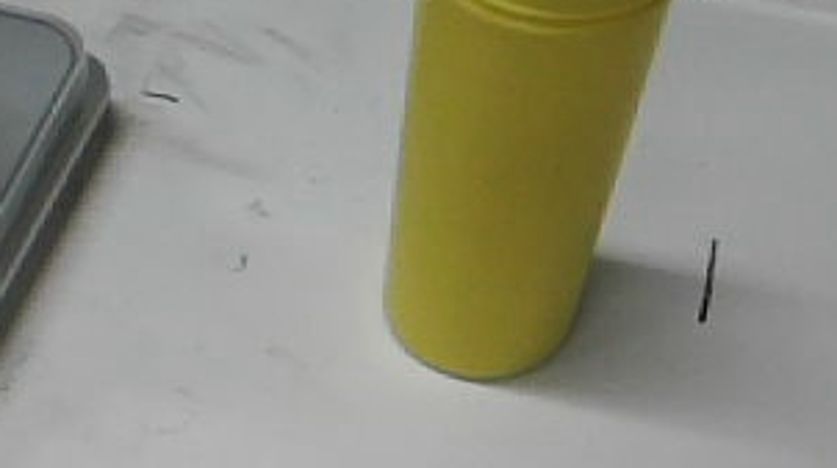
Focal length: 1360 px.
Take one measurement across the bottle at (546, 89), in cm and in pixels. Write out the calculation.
Real size ≈ 5.8 cm
Endpoints: (411, 66), (634, 105)
Size in the image = √((634 - 411)² + (105 - 66)²) = 226 px
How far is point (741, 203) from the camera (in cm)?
49.1
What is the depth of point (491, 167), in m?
0.364
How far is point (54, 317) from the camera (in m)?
0.453
